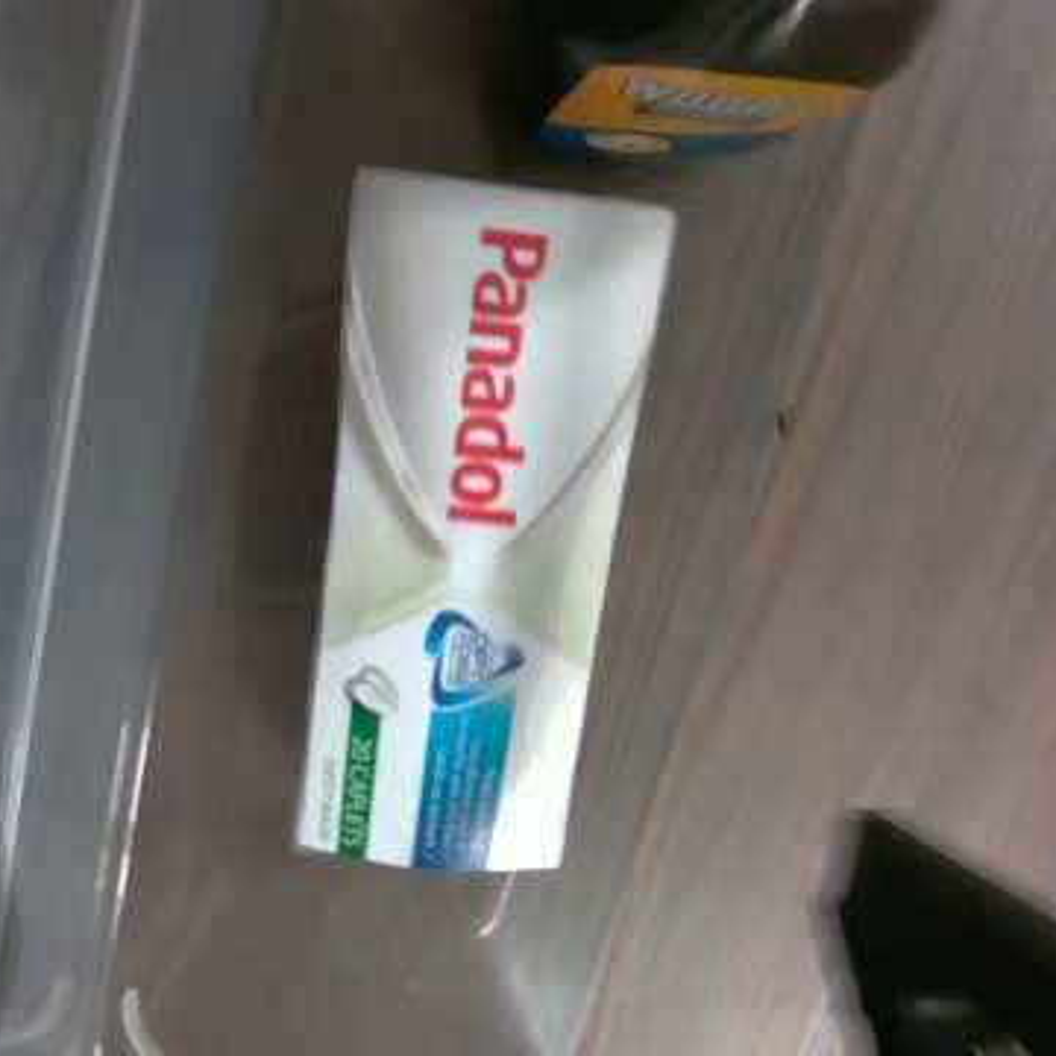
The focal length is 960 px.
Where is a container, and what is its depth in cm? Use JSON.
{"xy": [16, 441], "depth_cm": 19.0}
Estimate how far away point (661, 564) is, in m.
0.20
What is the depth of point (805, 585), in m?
0.20
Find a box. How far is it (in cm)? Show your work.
Location: (482, 529)
Opposite edges: (422, 870), (516, 187)
Span in pixels = sqrt((516 - 422)^2 + (870 - 187)^2) = 689 px
Real span: about 12.2 cm
Distance = focal length * real span / span in pixels = 960 * 12.2 / 689 = 17.0 cm
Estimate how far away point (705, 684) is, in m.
0.20
